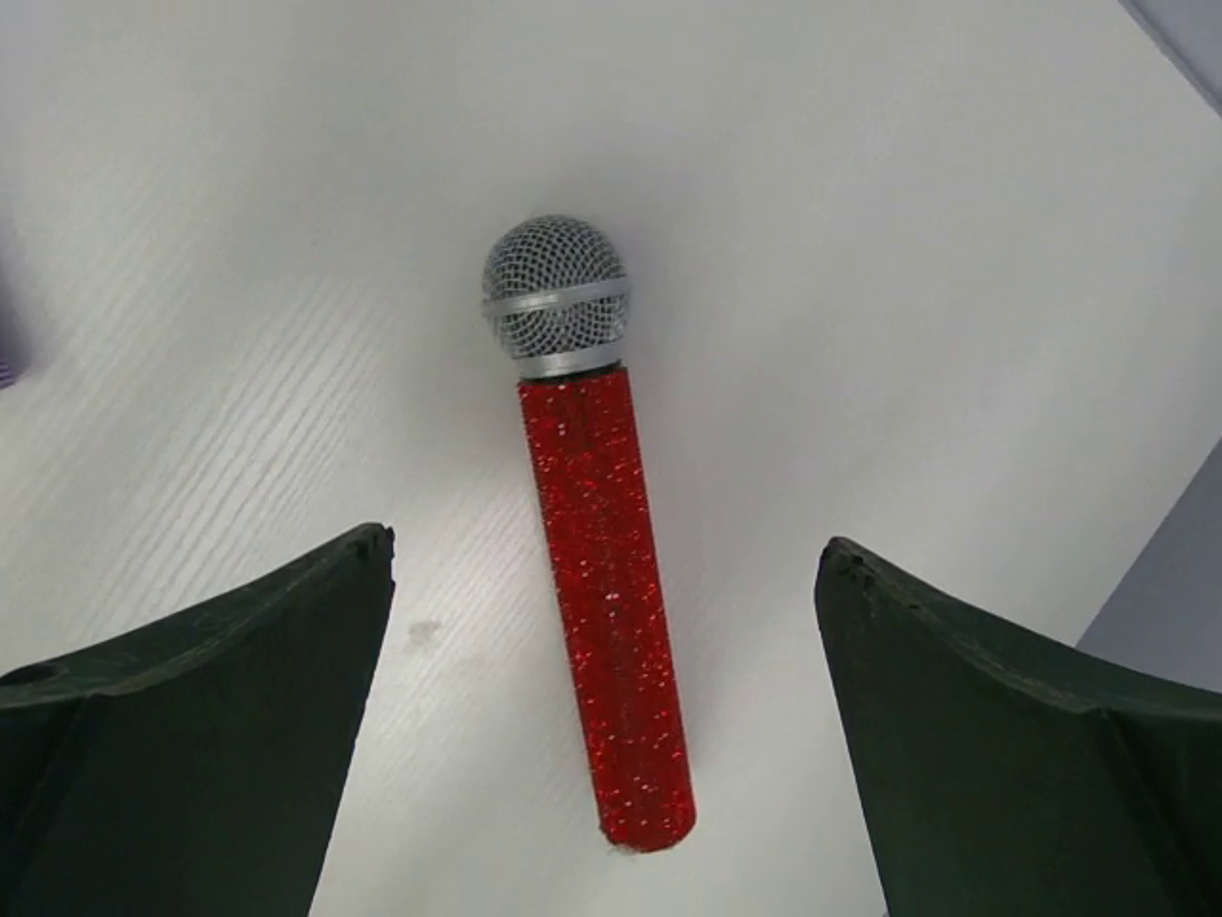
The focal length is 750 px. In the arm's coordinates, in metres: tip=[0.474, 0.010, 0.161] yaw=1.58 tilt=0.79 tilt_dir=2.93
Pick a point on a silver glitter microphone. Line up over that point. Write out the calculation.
Silver glitter microphone: pixel (558, 291)
Where the gripper would land: (535, 475)
Error right in the picture: about 0.005 m
Error up in the picture: about 0.060 m
Picture right, in the arm's axes = (cos(yaw), sin(yaw)) = (cos(1.58), sin(1.58)) = (-0.009, 1.000)
Picture up, in the arm's axes = (-sin(yaw), cos(yaw)) = (-1.000, -0.009)
Move = error right * picture right + error up * picture up = 0.005 * (-0.009, 1.000) + 0.060 * (-1.000, -0.009) = (-0.060, 0.004) m
Target = tip + move = (0.474, 0.010) + (-0.060, 0.004) = (0.414, 0.014) m
Distance to move = sqrt((-0.060)^2 + 0.004^2) = 0.060 m
Lined up before moving (within 0.02 m)? 0.060 >= 0.02, so no
